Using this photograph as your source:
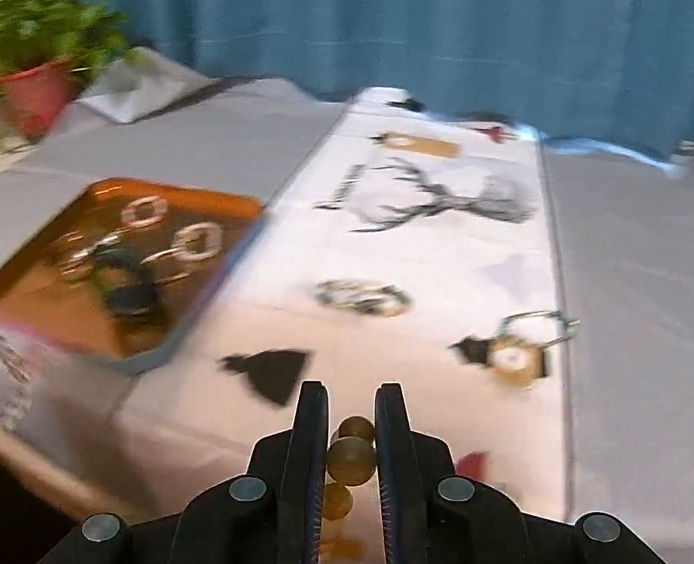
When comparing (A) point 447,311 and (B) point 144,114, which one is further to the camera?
(B) point 144,114

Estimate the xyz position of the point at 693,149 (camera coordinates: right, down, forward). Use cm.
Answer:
(63.0, -23.6, 67.8)

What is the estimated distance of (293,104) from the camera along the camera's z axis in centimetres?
78.9

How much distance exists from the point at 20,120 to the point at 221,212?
20.06 inches

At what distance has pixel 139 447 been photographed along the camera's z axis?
0.977 ft

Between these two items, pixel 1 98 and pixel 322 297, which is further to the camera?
pixel 1 98

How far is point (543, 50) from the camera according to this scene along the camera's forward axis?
24.06 inches

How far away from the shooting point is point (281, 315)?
39.5 centimetres

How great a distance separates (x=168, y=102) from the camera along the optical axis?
29.85 inches

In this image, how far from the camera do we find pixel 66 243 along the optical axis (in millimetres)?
471

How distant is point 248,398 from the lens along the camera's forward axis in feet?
1.079

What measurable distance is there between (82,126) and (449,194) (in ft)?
2.117

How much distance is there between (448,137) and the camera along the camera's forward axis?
0.691 meters

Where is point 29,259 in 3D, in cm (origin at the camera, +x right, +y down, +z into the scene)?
(-35.2, -2.3, 44.7)

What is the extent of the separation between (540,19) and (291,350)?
23.18 inches

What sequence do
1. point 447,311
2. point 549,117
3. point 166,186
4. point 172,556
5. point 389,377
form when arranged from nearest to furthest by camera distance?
point 172,556 → point 389,377 → point 447,311 → point 166,186 → point 549,117

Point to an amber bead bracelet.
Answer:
(349, 457)

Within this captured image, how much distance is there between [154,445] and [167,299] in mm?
147
